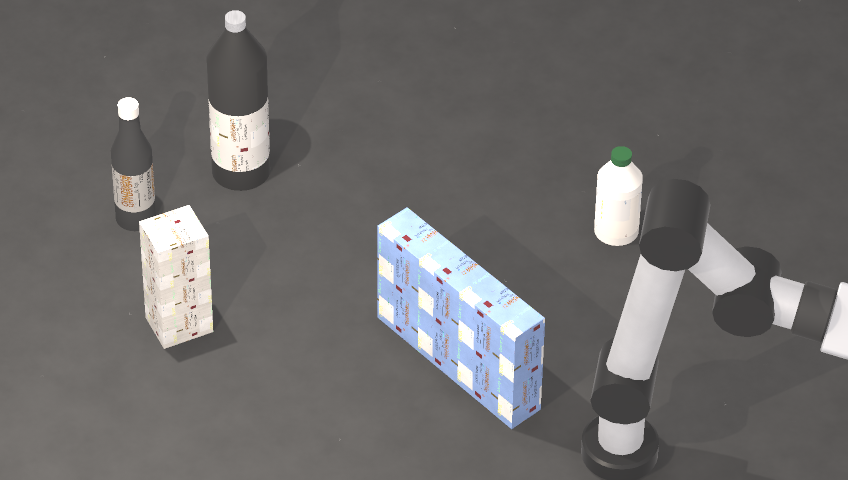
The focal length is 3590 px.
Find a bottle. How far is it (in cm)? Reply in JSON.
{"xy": [132, 169], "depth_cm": 521.9}
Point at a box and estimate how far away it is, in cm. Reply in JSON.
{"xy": [460, 317], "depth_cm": 500.1}
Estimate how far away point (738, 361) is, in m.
5.141
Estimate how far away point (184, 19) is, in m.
5.635
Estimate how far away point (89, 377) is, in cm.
510.9
